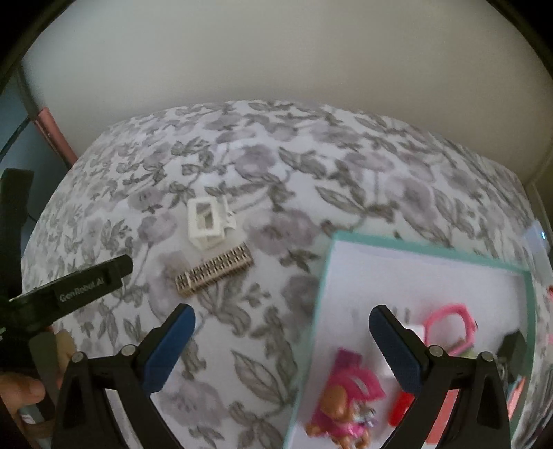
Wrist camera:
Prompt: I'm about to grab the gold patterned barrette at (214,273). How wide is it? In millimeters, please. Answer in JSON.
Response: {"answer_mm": 22}

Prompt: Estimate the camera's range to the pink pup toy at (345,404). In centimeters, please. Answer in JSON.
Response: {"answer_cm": 10.1}

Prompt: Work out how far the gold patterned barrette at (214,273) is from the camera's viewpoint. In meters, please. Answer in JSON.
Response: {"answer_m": 0.189}

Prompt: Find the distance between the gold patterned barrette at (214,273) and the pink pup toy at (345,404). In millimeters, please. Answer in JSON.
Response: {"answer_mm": 154}

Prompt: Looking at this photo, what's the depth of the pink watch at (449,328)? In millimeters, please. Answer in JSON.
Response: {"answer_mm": 147}

